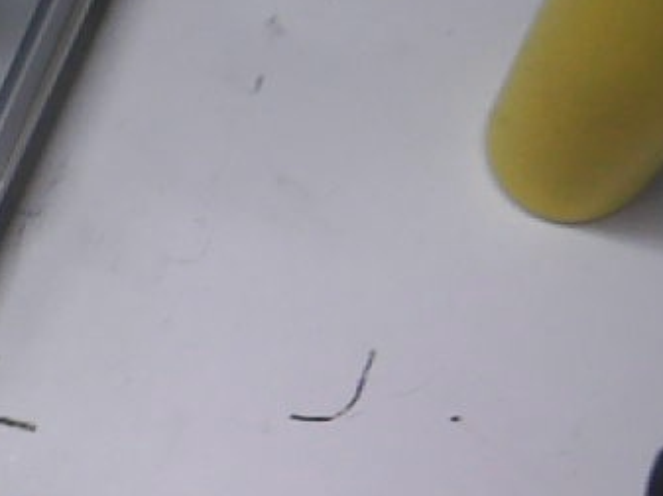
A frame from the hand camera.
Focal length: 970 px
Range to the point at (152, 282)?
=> 33.5 centimetres.
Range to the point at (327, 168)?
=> 35.5 centimetres.
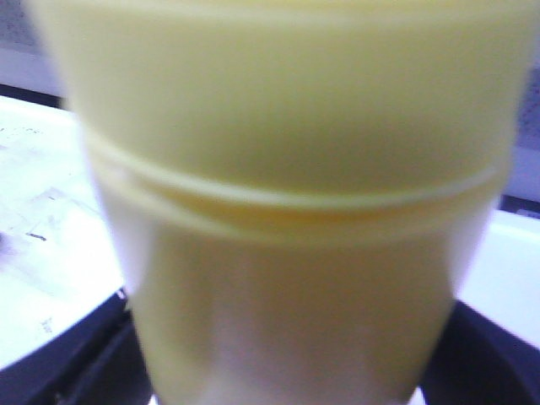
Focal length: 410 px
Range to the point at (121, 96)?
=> 18.2 centimetres.
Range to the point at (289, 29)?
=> 14.1 centimetres.
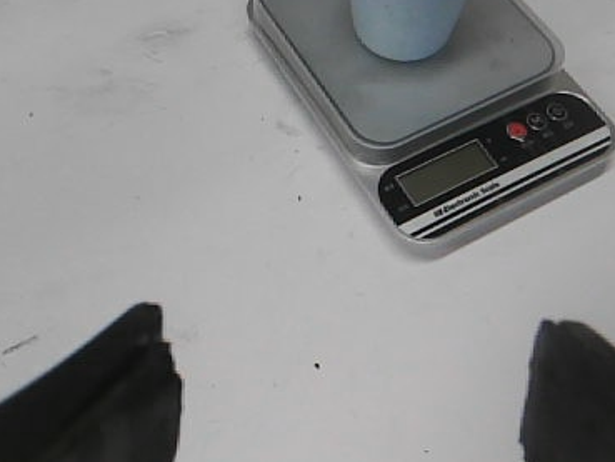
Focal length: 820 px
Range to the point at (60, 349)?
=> 41.2 centimetres.
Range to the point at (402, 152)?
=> 43.5 centimetres.
